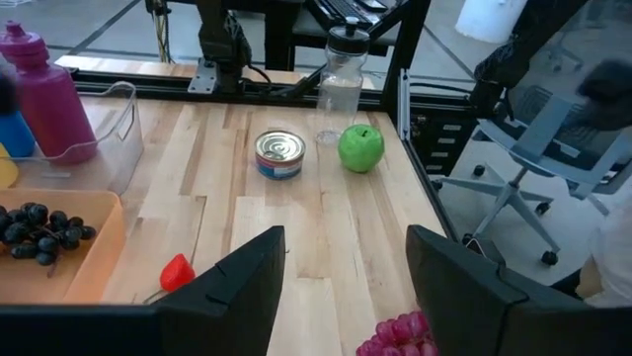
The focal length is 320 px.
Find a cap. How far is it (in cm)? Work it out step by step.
Location: (350, 39)
Edge pixels: (329, 31), (369, 38)
Size in pixels = sqrt((369 - 329)^2 + (38 - 31)^2) = 41 px
Real size ≈ 6.5 cm
Distance = focal length * real size / size in pixels = 320 * 6.5 / 41 = 50.7 cm
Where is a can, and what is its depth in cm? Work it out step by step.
Location: (279, 144)
Edge pixels: (256, 155), (303, 155)
Size in pixels = 303 - 256 = 47 px
Real size ≈ 7.6 cm
Distance = focal length * real size / size in pixels = 320 * 7.6 / 47 = 51.7 cm
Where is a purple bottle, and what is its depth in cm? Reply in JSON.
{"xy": [51, 107], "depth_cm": 43.7}
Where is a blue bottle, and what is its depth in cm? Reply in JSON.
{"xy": [16, 136], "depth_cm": 46.4}
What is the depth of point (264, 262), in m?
0.077
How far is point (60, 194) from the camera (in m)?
0.379
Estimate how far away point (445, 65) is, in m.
3.493
